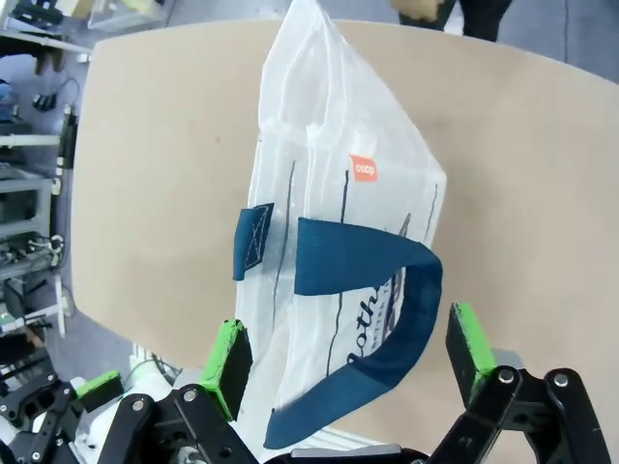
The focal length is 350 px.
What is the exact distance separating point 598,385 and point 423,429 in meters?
0.266

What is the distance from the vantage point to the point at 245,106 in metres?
0.466

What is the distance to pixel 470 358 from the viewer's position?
9.8 cm

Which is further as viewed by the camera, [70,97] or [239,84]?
[70,97]

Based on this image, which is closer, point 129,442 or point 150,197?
point 129,442

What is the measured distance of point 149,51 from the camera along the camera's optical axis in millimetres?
507

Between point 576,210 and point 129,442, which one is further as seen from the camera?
point 576,210

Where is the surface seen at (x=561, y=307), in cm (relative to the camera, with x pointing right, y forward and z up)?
(30.9, 35.9, -8.6)

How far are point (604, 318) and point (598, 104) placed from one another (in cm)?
27.7

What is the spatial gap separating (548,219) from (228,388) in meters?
0.406

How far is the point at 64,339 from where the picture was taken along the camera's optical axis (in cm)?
175.3

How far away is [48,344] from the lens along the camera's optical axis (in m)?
1.826

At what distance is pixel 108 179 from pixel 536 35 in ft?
4.534

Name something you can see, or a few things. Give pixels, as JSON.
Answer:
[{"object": "bag", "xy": [338, 222]}]

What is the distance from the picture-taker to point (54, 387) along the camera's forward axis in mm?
196

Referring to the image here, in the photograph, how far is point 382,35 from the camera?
15.48 inches

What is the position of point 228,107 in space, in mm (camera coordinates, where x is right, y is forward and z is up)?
(-125, 474, 190)

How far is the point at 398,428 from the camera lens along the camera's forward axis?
43.4 centimetres
